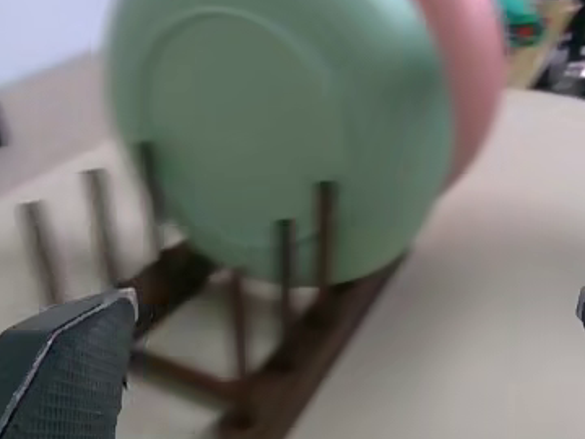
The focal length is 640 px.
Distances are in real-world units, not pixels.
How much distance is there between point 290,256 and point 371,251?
0.128 feet

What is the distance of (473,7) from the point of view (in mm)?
322

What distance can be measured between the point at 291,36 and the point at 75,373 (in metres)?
0.21

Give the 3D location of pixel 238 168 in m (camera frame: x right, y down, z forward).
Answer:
(-0.026, -0.024, 0.307)

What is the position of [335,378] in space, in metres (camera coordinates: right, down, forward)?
(0.021, 0.079, 0.313)

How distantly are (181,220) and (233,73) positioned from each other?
0.09 m

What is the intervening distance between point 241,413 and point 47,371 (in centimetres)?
21.2

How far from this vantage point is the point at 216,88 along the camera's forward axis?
292 mm

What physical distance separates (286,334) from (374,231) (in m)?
0.07

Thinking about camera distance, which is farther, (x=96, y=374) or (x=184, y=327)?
(x=184, y=327)

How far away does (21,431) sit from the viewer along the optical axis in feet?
0.21

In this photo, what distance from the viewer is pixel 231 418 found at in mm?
272

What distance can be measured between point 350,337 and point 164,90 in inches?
6.16

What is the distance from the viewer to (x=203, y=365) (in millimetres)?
321

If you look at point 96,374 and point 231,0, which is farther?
point 231,0

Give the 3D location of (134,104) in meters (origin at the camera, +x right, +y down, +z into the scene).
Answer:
(-0.078, -0.056, 0.319)

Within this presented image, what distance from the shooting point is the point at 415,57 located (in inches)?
10.47

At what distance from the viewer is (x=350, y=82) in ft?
0.89

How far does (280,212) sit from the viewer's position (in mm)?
309

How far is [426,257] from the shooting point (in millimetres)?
405

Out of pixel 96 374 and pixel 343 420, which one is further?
pixel 343 420
